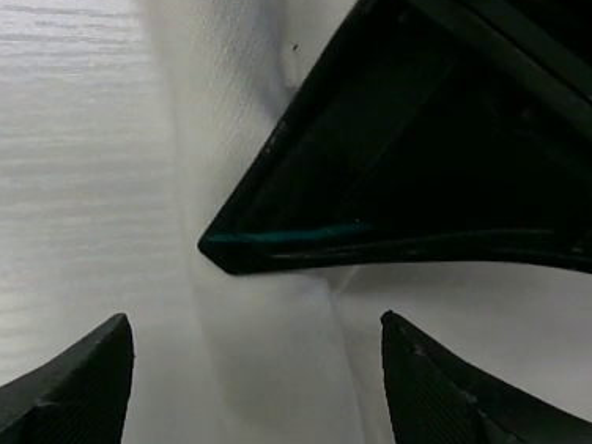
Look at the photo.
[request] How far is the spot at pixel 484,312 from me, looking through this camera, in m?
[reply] 0.197
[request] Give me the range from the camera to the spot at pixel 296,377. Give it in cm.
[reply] 17.8
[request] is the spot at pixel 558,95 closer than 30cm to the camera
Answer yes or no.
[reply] Yes
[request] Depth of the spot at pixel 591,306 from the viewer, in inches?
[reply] 8.1
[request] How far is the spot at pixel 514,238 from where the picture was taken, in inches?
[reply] 5.0
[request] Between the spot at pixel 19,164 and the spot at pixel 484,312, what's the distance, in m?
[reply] 0.145
